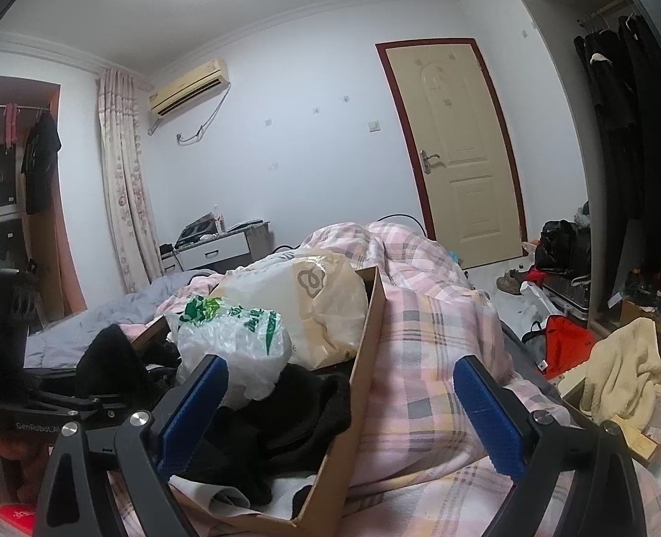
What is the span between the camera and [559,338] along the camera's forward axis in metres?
0.715

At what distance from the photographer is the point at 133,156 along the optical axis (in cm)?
158.6

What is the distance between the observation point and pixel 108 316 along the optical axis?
91.8cm

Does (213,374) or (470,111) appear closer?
(213,374)

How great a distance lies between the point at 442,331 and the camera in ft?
0.631

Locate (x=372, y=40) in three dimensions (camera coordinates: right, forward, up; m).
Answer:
(0.326, 1.747, 1.827)

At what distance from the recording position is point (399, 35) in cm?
170.8

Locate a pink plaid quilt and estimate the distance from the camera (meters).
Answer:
(433,334), 0.189 meters

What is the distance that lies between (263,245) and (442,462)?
6.798ft

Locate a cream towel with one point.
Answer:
[632, 371]

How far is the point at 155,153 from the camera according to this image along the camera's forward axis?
2.070m

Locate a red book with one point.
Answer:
[15, 520]

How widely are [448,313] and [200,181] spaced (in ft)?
7.718

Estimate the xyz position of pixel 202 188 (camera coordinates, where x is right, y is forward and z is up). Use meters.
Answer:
(-1.039, 2.134, 0.660)

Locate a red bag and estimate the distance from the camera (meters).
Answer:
[567,342], 0.688 meters

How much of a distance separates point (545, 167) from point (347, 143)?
1477 millimetres

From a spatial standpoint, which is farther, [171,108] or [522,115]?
[171,108]

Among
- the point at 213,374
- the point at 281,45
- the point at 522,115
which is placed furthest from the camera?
the point at 281,45

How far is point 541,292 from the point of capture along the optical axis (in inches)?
36.10

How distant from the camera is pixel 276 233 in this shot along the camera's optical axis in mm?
2205

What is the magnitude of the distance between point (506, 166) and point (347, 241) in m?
2.065
